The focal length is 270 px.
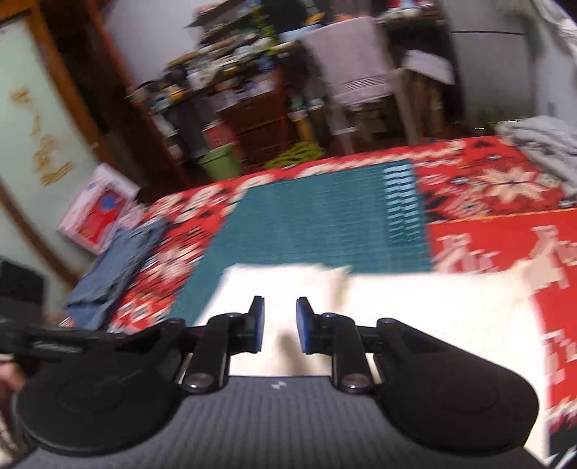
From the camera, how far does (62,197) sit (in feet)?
4.062

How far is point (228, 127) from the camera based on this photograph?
185.0 centimetres

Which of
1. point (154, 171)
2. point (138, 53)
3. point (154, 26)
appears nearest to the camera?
point (154, 26)

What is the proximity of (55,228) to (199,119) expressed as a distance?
1594 mm

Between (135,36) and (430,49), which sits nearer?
(430,49)

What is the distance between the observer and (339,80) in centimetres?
97.4

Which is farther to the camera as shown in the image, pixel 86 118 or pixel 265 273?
pixel 86 118

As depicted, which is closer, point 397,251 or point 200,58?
point 397,251

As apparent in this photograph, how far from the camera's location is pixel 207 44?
5.302 feet

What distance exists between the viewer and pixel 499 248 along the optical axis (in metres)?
0.185

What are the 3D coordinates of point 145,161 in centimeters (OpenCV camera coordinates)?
(-138.9, -80.0, 249.2)

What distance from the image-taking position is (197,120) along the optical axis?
2245mm

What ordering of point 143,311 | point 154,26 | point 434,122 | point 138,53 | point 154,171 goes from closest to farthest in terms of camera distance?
point 143,311 → point 434,122 → point 154,26 → point 138,53 → point 154,171

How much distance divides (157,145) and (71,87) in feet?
3.046

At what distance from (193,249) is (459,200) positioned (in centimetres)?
37.0

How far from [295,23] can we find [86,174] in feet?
5.290

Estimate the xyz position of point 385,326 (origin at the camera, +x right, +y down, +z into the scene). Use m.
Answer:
(0.037, 0.031, 0.084)

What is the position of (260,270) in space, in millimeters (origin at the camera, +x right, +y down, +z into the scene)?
(-16, 31, 247)

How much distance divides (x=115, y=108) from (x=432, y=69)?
2704 mm

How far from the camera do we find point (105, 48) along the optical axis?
1.425 m

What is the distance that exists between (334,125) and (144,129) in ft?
5.216

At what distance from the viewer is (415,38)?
3.377 feet

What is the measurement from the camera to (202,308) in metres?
0.287
